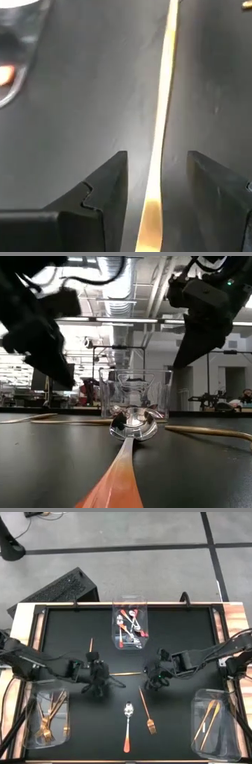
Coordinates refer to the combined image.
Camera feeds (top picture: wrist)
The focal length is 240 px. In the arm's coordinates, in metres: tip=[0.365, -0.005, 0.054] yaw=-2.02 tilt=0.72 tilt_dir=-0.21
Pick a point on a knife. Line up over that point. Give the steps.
Knife: at (161, 125)
Spot straight below the gripper: (168, 176)
Offset right in the picture ≈ -0.004 m
Offset up in the picture ≈ 0.035 m
Picture right, in the arm's axes = (cos(yaw), sin(yaw)) = (cos(-2.02), sin(-2.02)) = (-0.434, -0.901)
Picture up, in the arm's axes = (-sin(yaw), cos(yaw)) = (0.901, -0.434)
Move = offset right × picture right + offset up × picture up = -0.004 × (-0.434, -0.901) + 0.035 × (0.901, -0.434) = (0.033, -0.012) m
New position = tip + move = (0.365, -0.005) + (0.033, -0.012) = (0.398, -0.017) m
Length of the move = √(0.033² + (-0.012)²) = 0.035 m
Lined up to begin with (within 0.02 m)? 0.035 ≥ 0.02, so no
